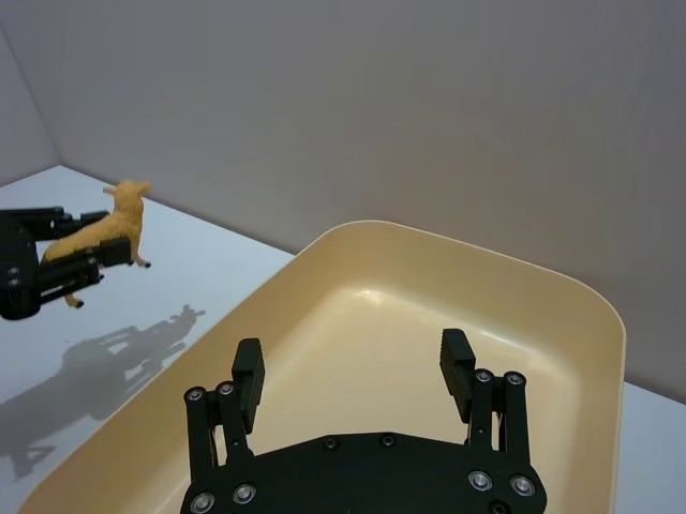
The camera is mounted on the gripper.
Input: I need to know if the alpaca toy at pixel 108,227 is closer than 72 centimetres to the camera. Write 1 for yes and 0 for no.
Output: 1
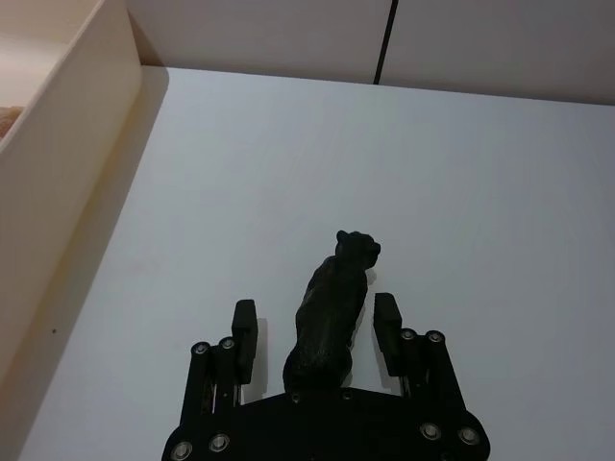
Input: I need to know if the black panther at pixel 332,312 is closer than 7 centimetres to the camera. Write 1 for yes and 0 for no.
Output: 0
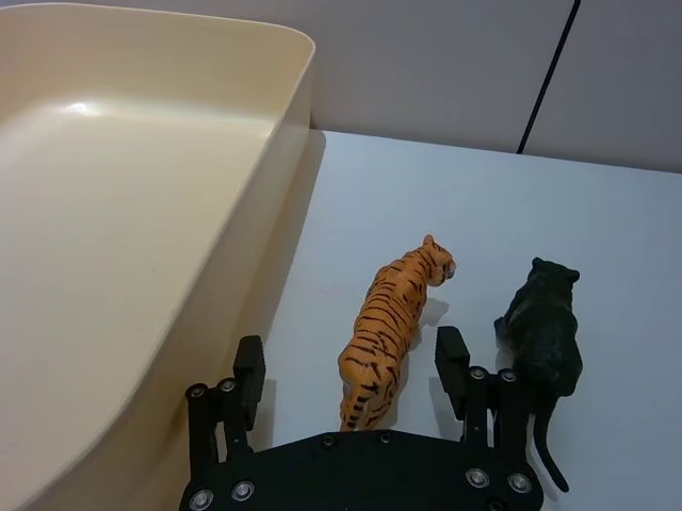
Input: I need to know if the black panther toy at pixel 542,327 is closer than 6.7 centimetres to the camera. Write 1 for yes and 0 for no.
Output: 0
